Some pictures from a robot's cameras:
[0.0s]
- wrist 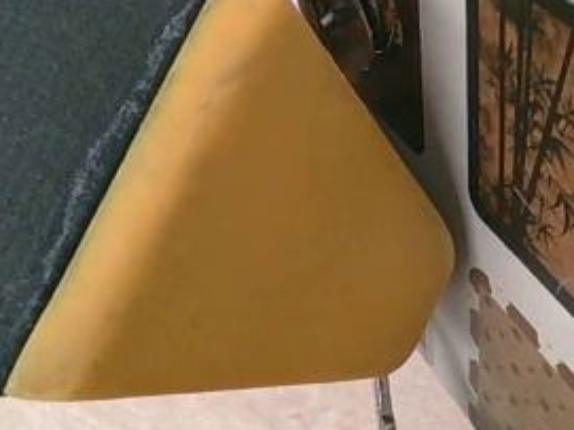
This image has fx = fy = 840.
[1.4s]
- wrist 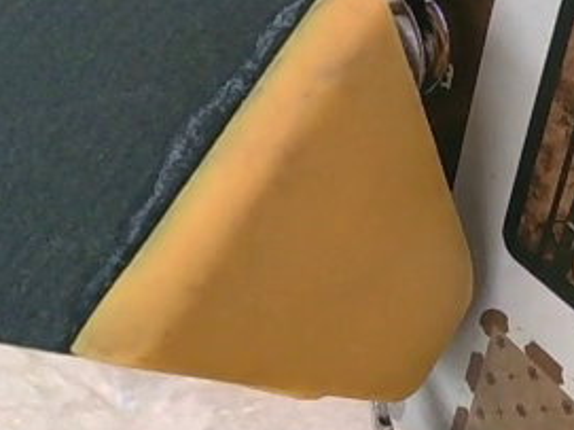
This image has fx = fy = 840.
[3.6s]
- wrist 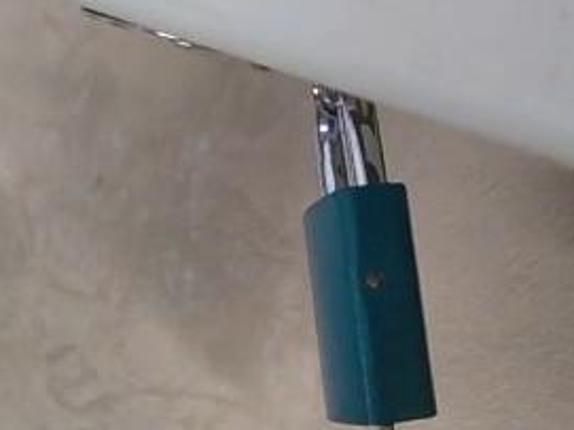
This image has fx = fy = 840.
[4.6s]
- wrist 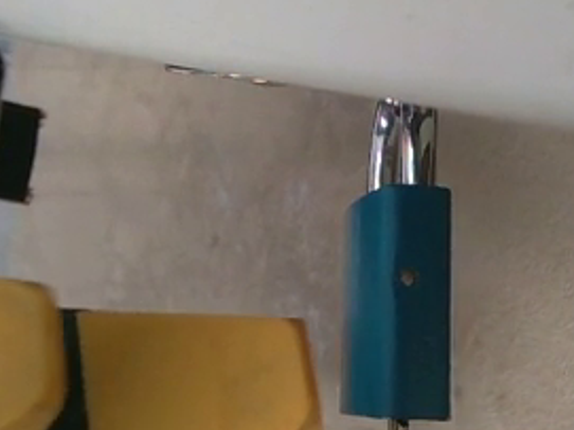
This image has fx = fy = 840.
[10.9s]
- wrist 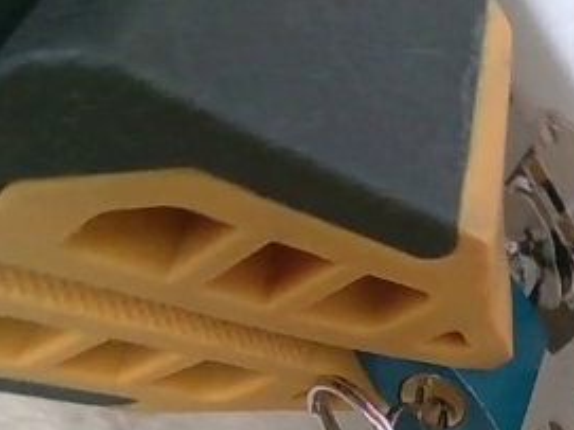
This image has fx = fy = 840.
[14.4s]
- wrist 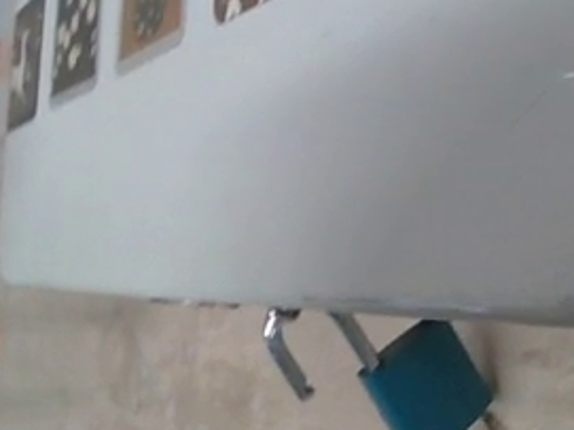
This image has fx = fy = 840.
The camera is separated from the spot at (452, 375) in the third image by 14 cm.
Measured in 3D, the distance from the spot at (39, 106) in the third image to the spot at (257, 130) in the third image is 15 cm.
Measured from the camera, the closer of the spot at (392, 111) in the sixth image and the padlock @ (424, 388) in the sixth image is the spot at (392, 111) in the sixth image.
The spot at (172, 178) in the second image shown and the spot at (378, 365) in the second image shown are 3 cm apart.
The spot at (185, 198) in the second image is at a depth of 6 cm.
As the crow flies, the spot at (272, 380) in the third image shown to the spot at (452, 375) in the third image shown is 5 cm.
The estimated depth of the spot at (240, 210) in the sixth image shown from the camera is 13 cm.
